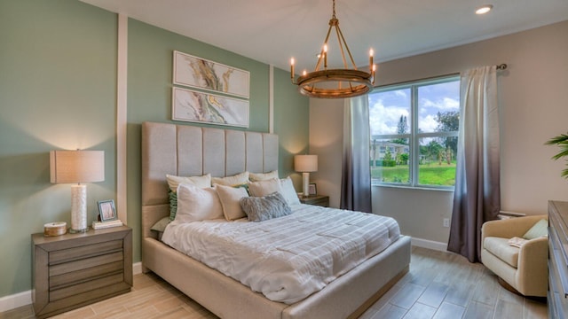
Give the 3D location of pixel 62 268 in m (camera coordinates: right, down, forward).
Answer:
(-1.78, 0.88, 2.19)

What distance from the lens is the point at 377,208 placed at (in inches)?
168

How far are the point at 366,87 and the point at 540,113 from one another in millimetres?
2216

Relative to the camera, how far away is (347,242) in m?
2.16

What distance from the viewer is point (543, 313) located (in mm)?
2189

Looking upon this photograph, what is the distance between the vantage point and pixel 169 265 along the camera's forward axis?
2529 millimetres

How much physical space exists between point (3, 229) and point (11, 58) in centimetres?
141

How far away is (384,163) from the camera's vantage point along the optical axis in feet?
14.0

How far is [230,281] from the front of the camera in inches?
76.9

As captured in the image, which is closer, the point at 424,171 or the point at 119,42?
the point at 119,42

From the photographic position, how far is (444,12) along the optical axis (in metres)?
2.74

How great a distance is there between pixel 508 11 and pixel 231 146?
3.33 meters

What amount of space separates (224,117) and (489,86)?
130 inches

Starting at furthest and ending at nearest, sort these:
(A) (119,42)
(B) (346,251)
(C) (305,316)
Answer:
(A) (119,42), (B) (346,251), (C) (305,316)

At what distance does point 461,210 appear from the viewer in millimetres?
3459

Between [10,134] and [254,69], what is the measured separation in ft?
9.34

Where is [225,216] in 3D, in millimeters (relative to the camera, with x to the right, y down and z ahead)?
(-598, 589, 2805)

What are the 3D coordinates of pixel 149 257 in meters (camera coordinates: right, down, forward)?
(-1.39, 1.01, 2.82)

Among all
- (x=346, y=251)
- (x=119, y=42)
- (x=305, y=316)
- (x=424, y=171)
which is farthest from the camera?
(x=424, y=171)

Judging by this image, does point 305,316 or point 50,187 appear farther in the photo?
point 50,187

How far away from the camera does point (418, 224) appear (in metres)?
3.91

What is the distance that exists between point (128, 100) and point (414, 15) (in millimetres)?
3105

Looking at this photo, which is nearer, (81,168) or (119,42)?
(81,168)
